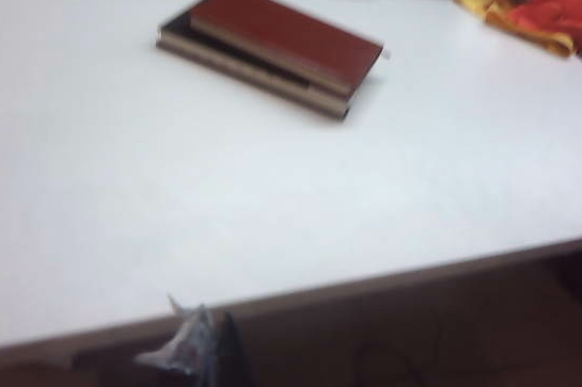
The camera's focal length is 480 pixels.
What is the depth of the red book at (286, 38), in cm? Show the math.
True size ≈ 22.0 cm
Opposite edges: (203, 3), (366, 72)
Size in pixels = √((366 - 203)² + (72 - 3)²) = 177 px
Distance = focal length · true size / size in pixels = 480 · 22.0 / 177 = 59.7 cm
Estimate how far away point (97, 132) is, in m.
0.444
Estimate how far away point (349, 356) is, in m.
1.157
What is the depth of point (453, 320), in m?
1.314
